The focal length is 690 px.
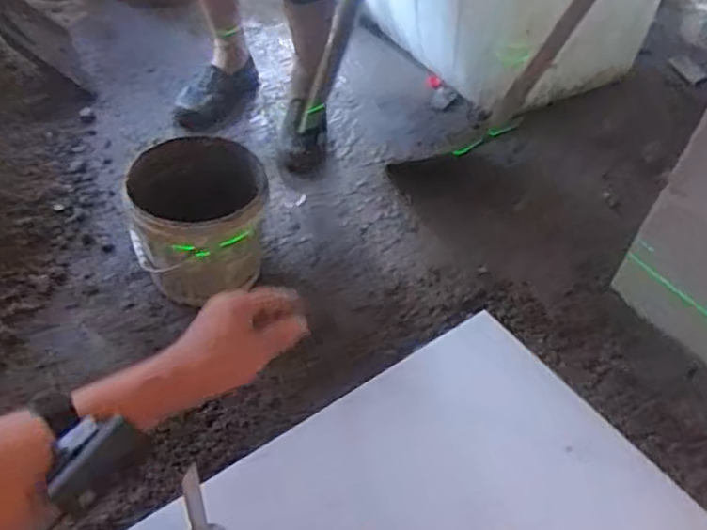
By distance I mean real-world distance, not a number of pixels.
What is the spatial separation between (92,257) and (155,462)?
40.7 centimetres

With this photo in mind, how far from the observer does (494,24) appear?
1.495 meters

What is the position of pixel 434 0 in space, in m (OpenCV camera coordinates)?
(0.183, -0.594, 1.546)

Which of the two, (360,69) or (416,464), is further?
(360,69)

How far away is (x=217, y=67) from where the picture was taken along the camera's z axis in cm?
143.1

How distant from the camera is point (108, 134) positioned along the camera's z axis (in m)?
1.372

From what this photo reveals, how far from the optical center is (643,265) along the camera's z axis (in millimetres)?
1098

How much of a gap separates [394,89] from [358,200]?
352 millimetres

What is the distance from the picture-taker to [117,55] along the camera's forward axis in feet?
4.943

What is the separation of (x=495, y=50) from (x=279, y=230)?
0.645m

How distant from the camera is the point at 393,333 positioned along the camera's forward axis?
3.671 feet

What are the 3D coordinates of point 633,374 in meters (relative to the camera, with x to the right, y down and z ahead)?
(0.455, 0.178, 1.119)

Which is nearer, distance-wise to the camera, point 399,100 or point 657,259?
point 657,259

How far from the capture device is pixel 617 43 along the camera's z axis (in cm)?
156.6

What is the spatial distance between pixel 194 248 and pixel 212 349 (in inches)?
19.24

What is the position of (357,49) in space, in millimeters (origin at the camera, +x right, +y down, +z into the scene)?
(10, -515, 1644)

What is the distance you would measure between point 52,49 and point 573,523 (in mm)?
1348

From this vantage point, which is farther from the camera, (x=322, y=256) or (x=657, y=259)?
(x=322, y=256)

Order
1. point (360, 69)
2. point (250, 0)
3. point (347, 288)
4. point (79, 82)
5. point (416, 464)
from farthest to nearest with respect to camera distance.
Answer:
point (250, 0)
point (360, 69)
point (79, 82)
point (347, 288)
point (416, 464)

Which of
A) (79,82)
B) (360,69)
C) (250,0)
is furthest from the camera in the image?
(250,0)

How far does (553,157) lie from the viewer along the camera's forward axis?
56.43 inches

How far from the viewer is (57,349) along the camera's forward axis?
109.2 centimetres

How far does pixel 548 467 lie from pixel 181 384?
0.611 meters
